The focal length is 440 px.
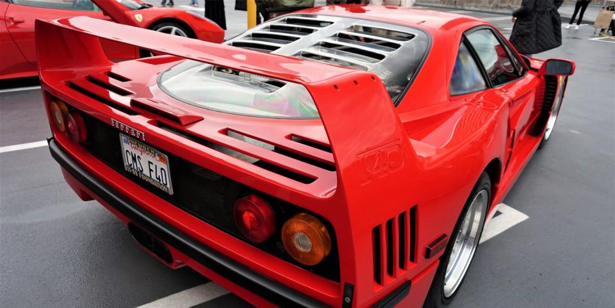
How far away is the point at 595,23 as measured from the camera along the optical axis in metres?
13.5

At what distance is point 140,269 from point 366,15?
1.86 metres

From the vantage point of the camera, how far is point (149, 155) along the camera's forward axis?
1692 millimetres

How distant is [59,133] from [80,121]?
0.32m

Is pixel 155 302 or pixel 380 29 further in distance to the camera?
pixel 380 29

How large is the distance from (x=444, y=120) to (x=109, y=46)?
4.48 metres

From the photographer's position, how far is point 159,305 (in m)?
1.99

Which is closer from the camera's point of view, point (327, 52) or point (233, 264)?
point (233, 264)

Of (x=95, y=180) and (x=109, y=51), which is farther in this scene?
(x=109, y=51)

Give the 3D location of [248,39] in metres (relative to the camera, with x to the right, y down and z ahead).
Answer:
(-0.36, -0.71, 2.69)

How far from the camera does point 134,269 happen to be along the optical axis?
2.21 m

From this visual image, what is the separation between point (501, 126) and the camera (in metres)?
2.09

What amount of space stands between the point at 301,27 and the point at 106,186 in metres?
1.40

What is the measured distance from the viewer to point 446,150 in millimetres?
1651

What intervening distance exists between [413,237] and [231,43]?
5.69ft

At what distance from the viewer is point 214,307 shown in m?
2.00

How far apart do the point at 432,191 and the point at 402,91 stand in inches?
24.2

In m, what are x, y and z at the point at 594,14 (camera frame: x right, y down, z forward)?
(13.03, -6.33, 19.75)

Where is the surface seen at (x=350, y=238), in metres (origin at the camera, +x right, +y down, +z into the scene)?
(0.12, 0.23, 1.20)

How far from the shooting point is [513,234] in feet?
9.17

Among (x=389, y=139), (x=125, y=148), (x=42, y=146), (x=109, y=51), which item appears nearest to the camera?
(x=389, y=139)

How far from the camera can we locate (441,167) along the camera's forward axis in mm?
1564

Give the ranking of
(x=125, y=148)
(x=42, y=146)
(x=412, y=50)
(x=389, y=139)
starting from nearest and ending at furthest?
(x=389, y=139), (x=125, y=148), (x=412, y=50), (x=42, y=146)
